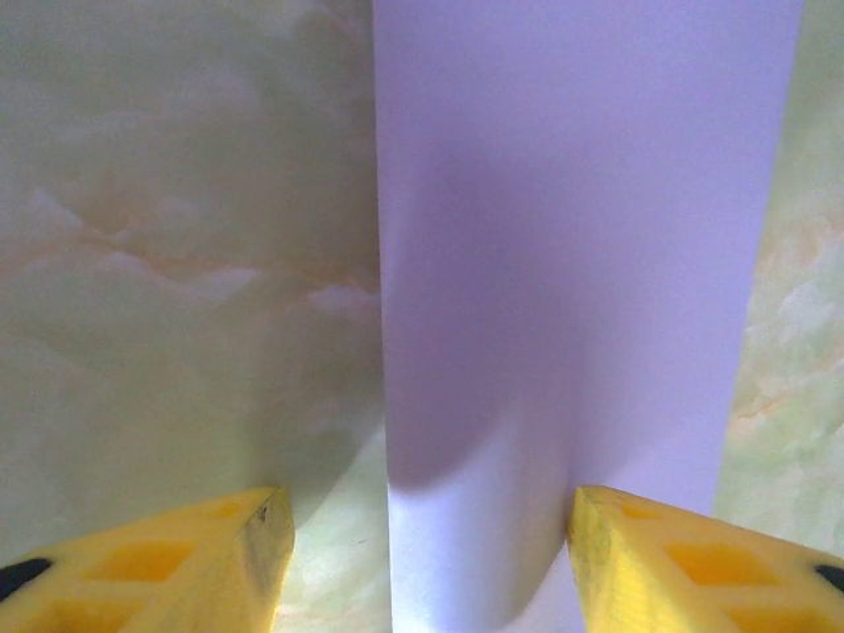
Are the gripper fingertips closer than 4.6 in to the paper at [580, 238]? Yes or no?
Yes.

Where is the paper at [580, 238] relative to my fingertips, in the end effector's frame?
Right: 1.1 in, up: 1.5 in and forward: 0.8 in.

